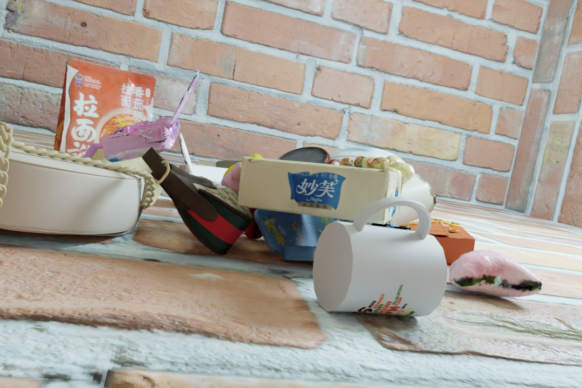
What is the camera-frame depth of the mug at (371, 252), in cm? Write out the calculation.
Opposite edges: (313, 264), (447, 264)
Real size parallel to the image plane: about 11.4 cm
Size in pixels = 447 - 313 = 134 px
Focal length: about 490 px
Distance = focal length * real size / size in pixels = 490 * 11.4 / 134 = 41.7 cm
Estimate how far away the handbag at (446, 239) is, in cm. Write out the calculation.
Opposite edges: (407, 223), (452, 263)
Real size parallel to the image plane: about 10.0 cm
Size in pixels = sqrt((452 - 407)^2 + (263 - 223)^2) = 60 px
Distance = focal length * real size / size in pixels = 490 * 10.0 / 60 = 81.7 cm
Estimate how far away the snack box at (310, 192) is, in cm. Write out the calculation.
Opposite edges: (240, 178), (400, 195)
Real size parallel to the image plane: about 19.0 cm
Size in pixels = sqrt((400 - 240)^2 + (195 - 178)^2) = 161 px
Distance = focal length * real size / size in pixels = 490 * 19.0 / 161 = 57.8 cm
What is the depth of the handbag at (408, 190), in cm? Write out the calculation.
Opposite edges: (349, 148), (415, 220)
Real size parallel to the image plane: about 15.5 cm
Size in pixels = sqrt((415 - 349)^2 + (220 - 148)^2) = 98 px
Distance = focal length * real size / size in pixels = 490 * 15.5 / 98 = 77.5 cm
